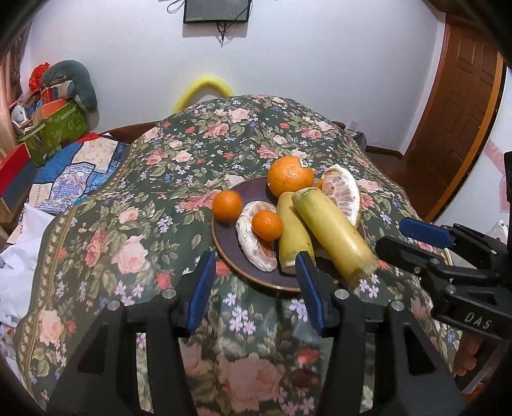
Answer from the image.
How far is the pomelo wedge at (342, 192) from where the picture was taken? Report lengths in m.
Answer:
0.213 m
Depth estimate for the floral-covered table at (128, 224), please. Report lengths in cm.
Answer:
20.9 cm
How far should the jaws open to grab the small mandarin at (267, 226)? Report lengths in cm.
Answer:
3.4 cm
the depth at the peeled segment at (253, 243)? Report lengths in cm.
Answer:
19.8 cm
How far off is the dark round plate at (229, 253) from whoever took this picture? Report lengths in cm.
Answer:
19.8 cm
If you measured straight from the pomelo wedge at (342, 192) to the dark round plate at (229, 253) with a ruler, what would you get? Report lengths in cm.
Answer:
14.4 cm
